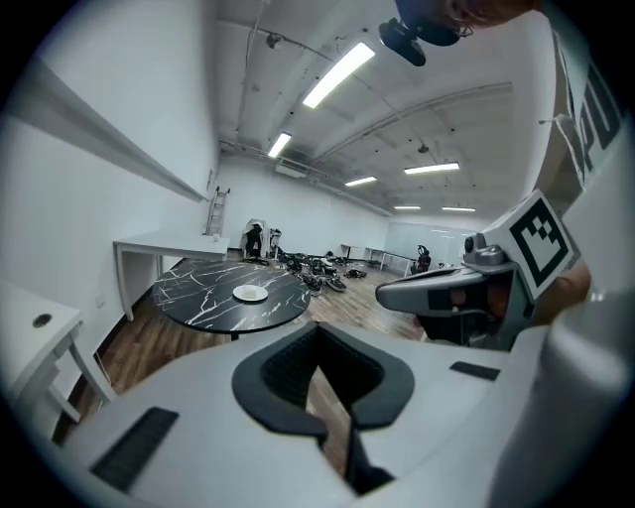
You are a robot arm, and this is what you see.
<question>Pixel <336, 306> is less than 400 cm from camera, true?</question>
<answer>yes</answer>
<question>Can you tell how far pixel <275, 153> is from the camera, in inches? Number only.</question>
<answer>130.9</answer>
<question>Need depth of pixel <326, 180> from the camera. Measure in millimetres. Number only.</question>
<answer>5236</answer>
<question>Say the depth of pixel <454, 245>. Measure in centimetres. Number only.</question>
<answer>457.3</answer>
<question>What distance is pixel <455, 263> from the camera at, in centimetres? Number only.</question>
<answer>440.7</answer>
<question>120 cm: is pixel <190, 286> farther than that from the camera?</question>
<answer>no</answer>
